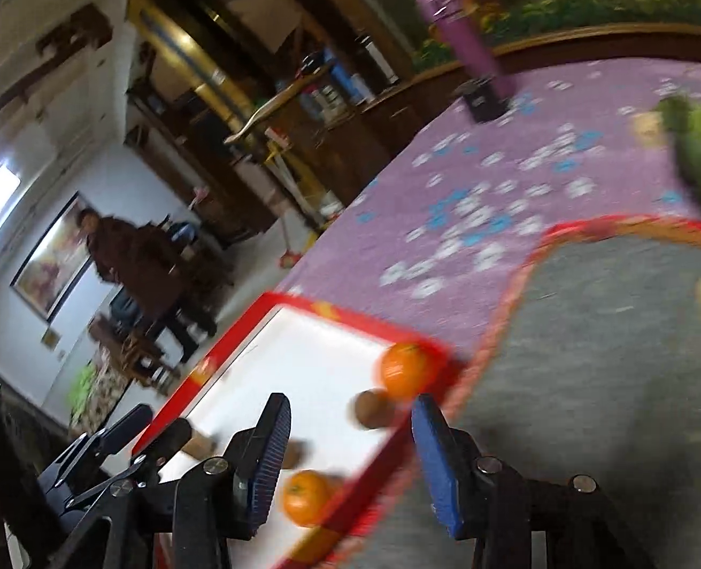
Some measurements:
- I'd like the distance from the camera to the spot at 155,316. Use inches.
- About 99.3 inches from the camera.
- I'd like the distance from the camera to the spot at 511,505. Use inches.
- About 2.2 inches from the camera.
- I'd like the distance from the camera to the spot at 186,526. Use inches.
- About 2.0 inches from the camera.
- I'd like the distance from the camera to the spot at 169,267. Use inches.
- About 110.9 inches from the camera.
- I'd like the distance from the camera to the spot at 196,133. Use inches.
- About 130.6 inches from the camera.
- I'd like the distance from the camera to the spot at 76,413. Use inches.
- About 118.7 inches from the camera.
